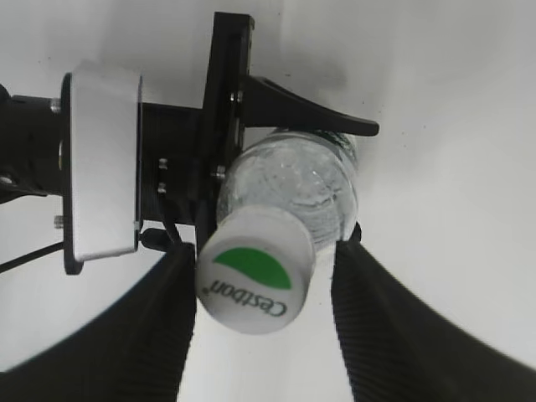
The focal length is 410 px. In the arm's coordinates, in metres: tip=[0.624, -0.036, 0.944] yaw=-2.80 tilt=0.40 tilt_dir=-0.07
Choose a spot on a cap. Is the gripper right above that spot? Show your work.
Cap: pixel (253, 281)
Going straight down, the gripper lands at: (266, 271)
Error right in the picture: about 0.004 m
Error up in the picture: about 0.007 m, ignoring height (the point only appears below the landing spot because of the viewpoint)
Picture right, in the arm's axes = (cos(yaw), sin(yaw)) = (cos(-2.80), sin(-2.80)) = (-0.942, -0.335)
Picture up, in the arm's axes = (-sin(yaw), cos(yaw)) = (0.335, -0.942)
Move = error right * picture right + error up * picture up = 0.004 * (-0.942, -0.335) + 0.007 * (0.335, -0.942) = (-0.001, -0.008) m
Goal = tip + move = (0.624, -0.036) + (-0.001, -0.008) = (0.623, -0.044) m
Length of the move = sqrt((-0.001)^2 + (-0.008)^2) = 0.008 m
Lined up (within 0.02 m)? 0.008 < 0.02, so yes
